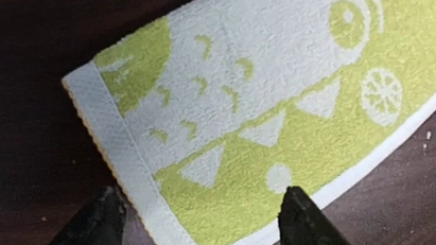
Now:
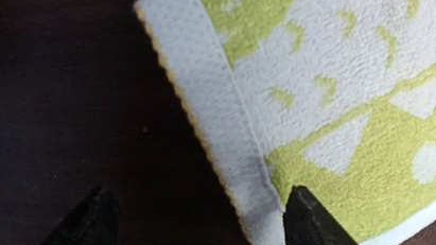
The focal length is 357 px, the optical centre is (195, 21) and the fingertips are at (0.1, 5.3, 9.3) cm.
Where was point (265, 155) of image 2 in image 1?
[153, 174]
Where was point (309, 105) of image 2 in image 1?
[179, 140]
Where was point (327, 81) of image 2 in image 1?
[190, 124]
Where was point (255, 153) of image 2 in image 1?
[145, 172]
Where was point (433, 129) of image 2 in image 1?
[279, 154]
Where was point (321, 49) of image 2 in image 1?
[183, 103]
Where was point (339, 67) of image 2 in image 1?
[197, 114]
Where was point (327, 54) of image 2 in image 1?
[188, 106]
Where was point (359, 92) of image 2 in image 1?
[214, 130]
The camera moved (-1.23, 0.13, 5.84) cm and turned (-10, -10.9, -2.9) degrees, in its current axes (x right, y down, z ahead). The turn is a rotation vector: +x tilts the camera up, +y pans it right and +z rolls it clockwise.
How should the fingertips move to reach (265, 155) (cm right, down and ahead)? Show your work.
Same point in image 1: (153, 174)
Lens distortion: too large to triangulate
Depth ≈ 9.8 cm
Right of the camera ≈ 2.1 cm
Down from the camera ≈ 3.9 cm
From the fingertips = (right, down, depth) − fingertips = (2.1, 3.9, 9.8) − (0.1, 5.3, 9.3) = (2.0, -1.4, 0.5) cm
Between the fingers? maybe
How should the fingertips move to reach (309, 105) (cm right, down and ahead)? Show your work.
Same point in image 1: (179, 140)
Lens distortion: too large to triangulate
Depth ≈ 9.7 cm
Right of the camera ≈ 3.3 cm
Down from the camera ≈ 2.4 cm
From the fingertips = (right, down, depth) − fingertips = (3.3, 2.4, 9.7) − (0.1, 5.3, 9.3) = (3.2, -2.9, 0.4) cm
Between the fingers? no
